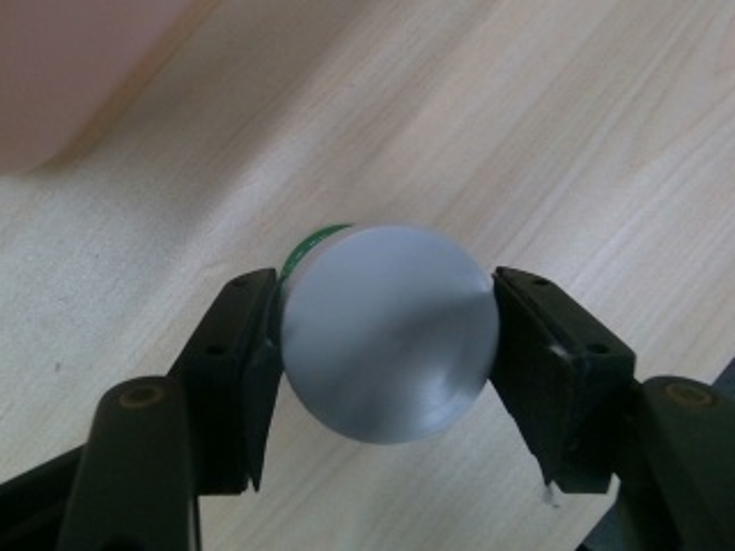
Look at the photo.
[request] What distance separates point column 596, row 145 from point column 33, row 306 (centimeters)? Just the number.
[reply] 16.7
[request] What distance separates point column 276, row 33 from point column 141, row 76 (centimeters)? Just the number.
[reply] 3.7
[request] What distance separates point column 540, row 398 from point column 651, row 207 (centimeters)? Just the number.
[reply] 10.9
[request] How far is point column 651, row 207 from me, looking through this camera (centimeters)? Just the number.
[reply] 16.2
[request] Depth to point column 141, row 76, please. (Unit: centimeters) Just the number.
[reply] 12.5
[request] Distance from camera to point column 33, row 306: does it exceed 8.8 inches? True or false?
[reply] False.
